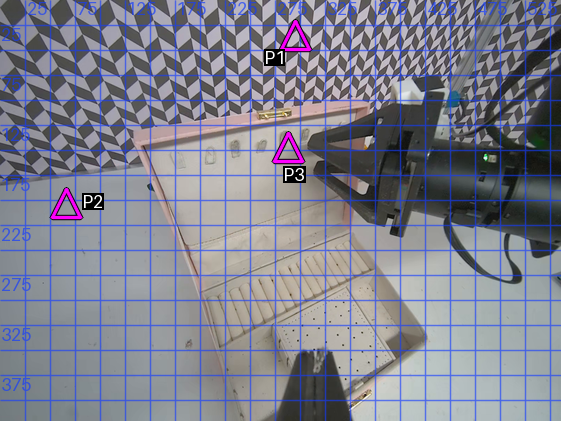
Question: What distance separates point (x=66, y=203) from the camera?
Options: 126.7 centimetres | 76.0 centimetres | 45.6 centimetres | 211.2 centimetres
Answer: 45.6 centimetres

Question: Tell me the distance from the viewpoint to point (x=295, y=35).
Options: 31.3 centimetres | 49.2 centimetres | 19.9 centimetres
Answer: 49.2 centimetres

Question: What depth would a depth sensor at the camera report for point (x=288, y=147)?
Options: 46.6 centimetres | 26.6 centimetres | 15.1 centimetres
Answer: 26.6 centimetres

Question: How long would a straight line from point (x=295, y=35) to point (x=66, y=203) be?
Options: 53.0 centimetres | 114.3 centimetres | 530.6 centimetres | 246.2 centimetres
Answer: 53.0 centimetres

